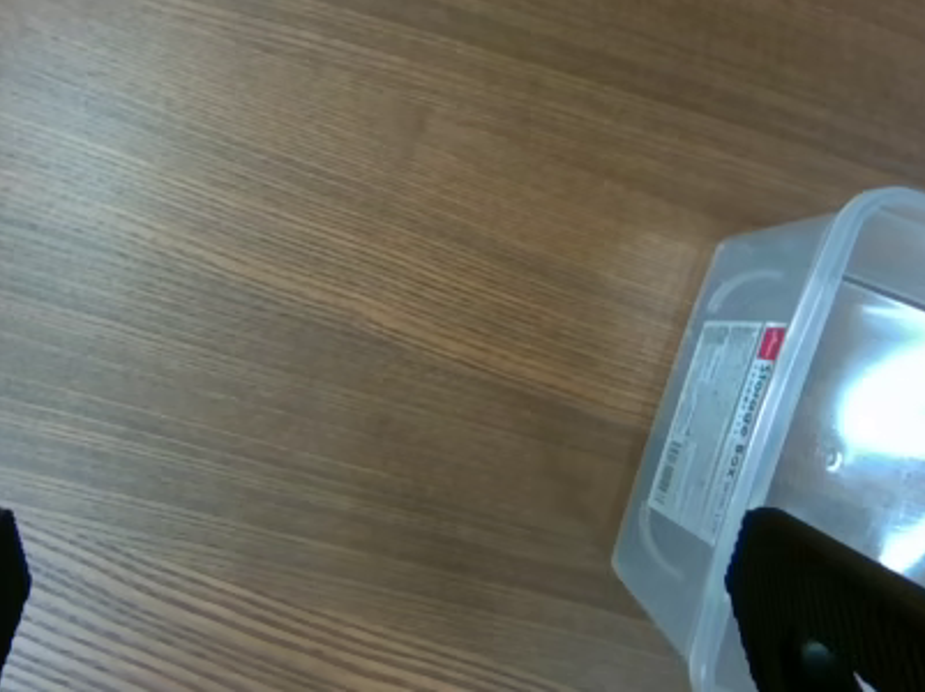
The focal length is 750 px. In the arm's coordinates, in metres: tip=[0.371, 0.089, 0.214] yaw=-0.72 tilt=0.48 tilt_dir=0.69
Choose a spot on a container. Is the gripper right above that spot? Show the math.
Container: pixel (893, 402)
Going straight down, the gripper lands at: (337, 366)
Offset right in the image: about 0.262 m
Offset up in the image: about -0.019 m
Image right, in the arm's axes = (cos(yaw), sin(yaw)) = (cos(-0.72), sin(-0.72)) = (0.752, -0.659)
Image up, in the arm's axes = (-sin(yaw), cos(yaw)) = (0.659, 0.752)
Move = offset right * image right + offset up * image up = 0.262 * (0.752, -0.659) + (-0.019) * (0.659, 0.752) = (0.185, -0.187) m
Goal = tip + move = (0.371, 0.089) + (0.185, -0.187) = (0.556, -0.098) m
Length of the move = sqrt(0.185^2 + (-0.187)^2) = 0.263 m
Lined up (within 0.02 m)? 0.263 >= 0.02, so no
